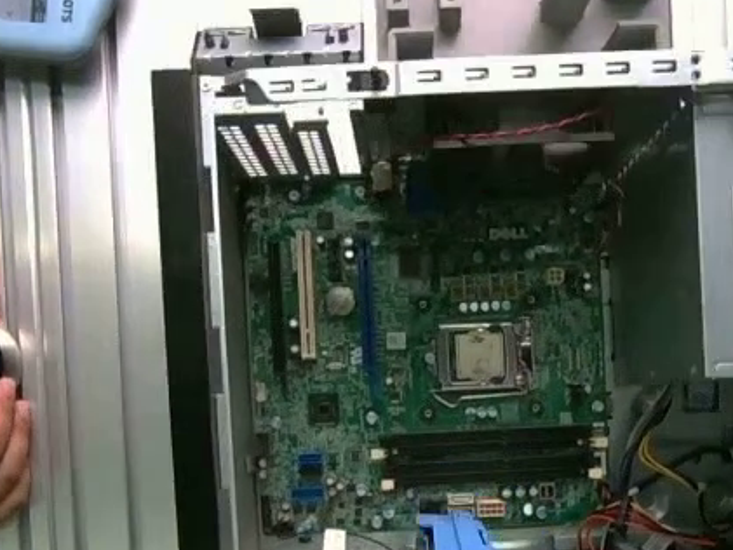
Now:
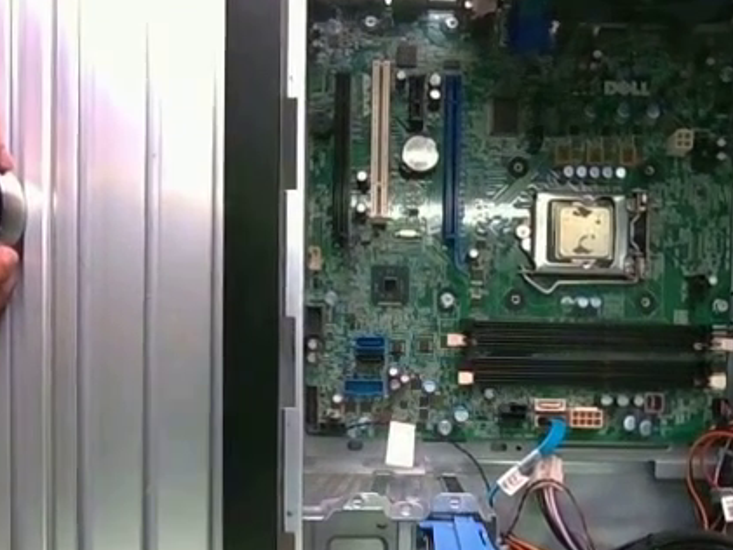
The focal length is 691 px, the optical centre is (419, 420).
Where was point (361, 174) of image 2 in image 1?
[292, 320]
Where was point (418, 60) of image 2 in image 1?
[335, 223]
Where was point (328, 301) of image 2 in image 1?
[274, 425]
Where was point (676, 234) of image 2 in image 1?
[557, 350]
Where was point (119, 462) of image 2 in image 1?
out of view
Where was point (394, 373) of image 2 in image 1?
[331, 482]
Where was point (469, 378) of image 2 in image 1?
[390, 484]
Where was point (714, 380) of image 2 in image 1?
[591, 473]
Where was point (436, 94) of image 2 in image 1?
[349, 253]
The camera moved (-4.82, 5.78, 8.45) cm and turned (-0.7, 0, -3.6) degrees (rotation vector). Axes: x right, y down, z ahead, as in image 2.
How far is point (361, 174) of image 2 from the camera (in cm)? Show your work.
Same point in image 1: (292, 320)
Lens distortion: small
With the camera's turn undone = (292, 320) rotated by (0.7, 0, 3.6) degrees = (299, 304)
Parallax in y = 304 - 174 = 130 px
Pixels from centre = 304 - 420 = -116 px
Depth = (focal length * move down - pixels from centre * move ahead) / parallax = (691 * 5.78 - (-116) * 8.45) / 130 = (3993.98 - (-980.2)) / 130 = 4974.18 / 130 = 38.3 cm
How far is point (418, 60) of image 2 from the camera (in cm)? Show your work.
Same point in image 1: (335, 223)
Lens distortion: small
With the camera's turn undone = (335, 223) rotated by (0.7, 0, 3.6) degrees = (348, 209)
Parallax in y = 209 - 60 = 149 px
Pixels from centre = 209 - 420 = -211 px
Depth = (focal length * move down - pixels from centre * move ahead) / parallax = (691 * 5.78 - (-211) * 8.45) / 149 = (3993.98 - (-1782.95)) / 149 = 5776.93 / 149 = 38.8 cm
